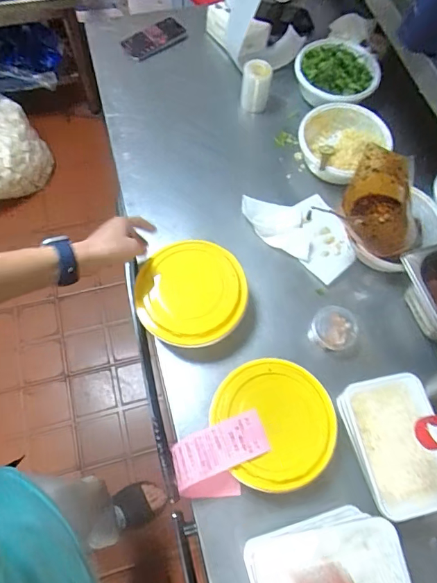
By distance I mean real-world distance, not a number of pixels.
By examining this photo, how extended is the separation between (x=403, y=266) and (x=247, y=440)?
1.198 feet

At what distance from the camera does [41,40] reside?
5.306 feet

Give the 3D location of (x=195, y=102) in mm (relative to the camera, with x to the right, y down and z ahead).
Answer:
(-48, -388, 853)

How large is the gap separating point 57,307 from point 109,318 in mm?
201

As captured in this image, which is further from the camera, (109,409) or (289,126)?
(109,409)

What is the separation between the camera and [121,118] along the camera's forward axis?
0.84 meters

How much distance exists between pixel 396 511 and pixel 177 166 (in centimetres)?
66.6

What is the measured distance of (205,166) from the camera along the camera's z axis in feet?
2.70

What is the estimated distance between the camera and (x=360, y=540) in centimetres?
47.1

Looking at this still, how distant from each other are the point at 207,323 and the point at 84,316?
100.8 cm

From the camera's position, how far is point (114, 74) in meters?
0.89

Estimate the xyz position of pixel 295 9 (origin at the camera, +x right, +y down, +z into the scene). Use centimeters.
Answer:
(19.9, -73.3, 107.9)

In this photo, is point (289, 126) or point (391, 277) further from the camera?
point (289, 126)

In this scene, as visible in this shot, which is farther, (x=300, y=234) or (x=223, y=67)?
(x=223, y=67)

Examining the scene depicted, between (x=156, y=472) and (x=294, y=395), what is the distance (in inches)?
35.12

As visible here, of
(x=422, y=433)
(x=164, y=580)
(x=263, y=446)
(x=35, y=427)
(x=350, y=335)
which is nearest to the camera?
(x=422, y=433)

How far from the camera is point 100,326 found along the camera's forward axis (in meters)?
1.48

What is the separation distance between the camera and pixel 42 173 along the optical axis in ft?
5.58

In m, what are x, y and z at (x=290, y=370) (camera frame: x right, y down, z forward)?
(0.102, 0.110, 0.582)

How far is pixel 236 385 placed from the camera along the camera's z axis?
0.58 m

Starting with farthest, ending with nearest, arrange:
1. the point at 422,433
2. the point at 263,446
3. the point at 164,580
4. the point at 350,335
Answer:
1. the point at 164,580
2. the point at 350,335
3. the point at 263,446
4. the point at 422,433

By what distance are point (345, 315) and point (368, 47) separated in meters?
0.61

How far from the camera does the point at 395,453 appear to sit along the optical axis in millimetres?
534
